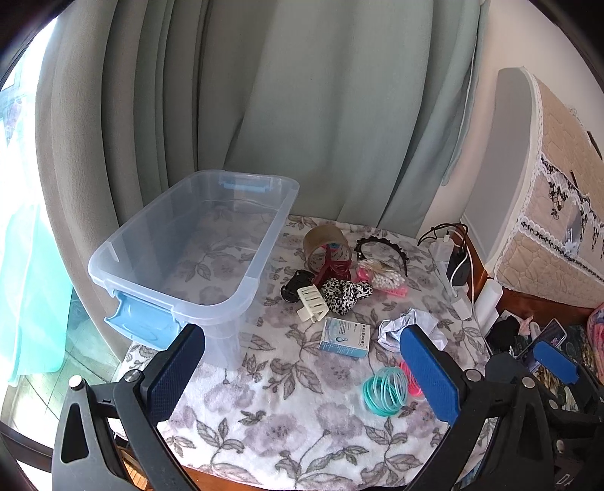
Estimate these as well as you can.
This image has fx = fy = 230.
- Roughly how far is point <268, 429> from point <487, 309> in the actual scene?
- 47.1 centimeters
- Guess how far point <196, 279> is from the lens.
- 40.5 centimeters
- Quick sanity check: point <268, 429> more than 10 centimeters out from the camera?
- Yep
